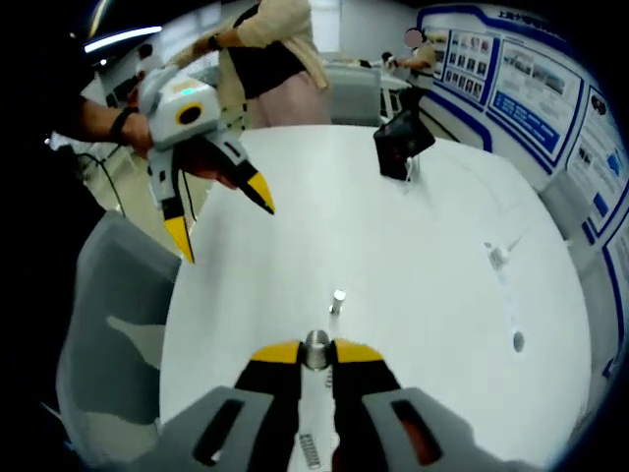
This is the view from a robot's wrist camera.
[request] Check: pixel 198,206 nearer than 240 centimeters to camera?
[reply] yes
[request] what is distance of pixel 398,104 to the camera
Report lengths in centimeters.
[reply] Somewhere near 165.8 centimeters.
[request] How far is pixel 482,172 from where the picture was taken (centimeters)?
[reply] Around 48.9 centimeters.
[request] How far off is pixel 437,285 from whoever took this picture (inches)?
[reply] 11.0 inches from the camera.
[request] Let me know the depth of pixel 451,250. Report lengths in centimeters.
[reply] Depth: 31.8 centimeters.
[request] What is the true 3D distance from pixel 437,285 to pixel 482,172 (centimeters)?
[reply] 50.6 centimeters
